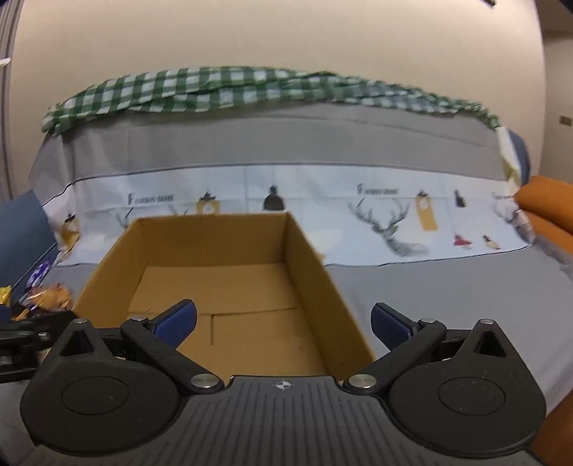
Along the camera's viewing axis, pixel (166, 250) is 477 millimeters out.
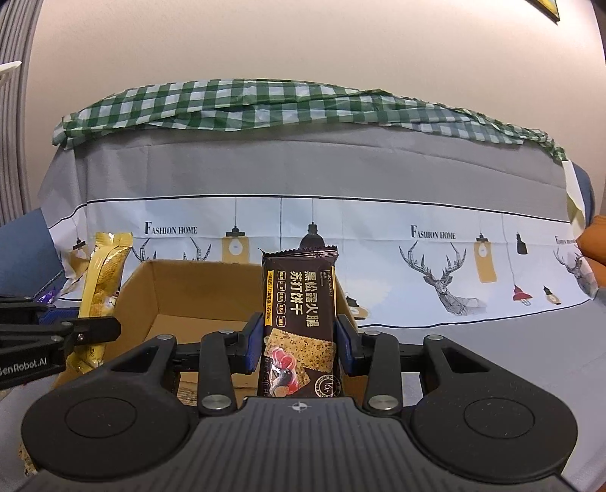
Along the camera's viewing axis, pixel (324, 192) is 614 millimeters out.
